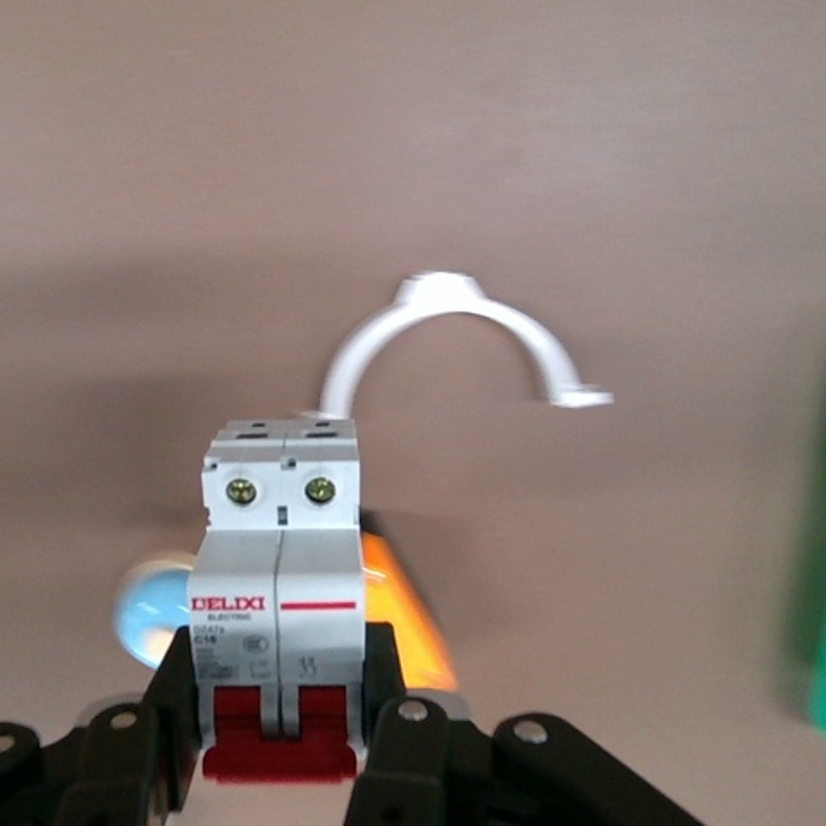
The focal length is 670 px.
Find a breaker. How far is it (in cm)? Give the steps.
Location: (276, 580)
Endpoints: (190, 600), (363, 600)
Size in pixels = 363 − 190 = 173 px
Physical size ≈ 3.5 cm
Depth = focal length × physical size / size in pixels = 670 × 3.5 / 173 = 13.6 cm
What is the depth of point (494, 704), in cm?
40.8
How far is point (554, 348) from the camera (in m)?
0.326
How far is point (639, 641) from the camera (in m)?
0.392
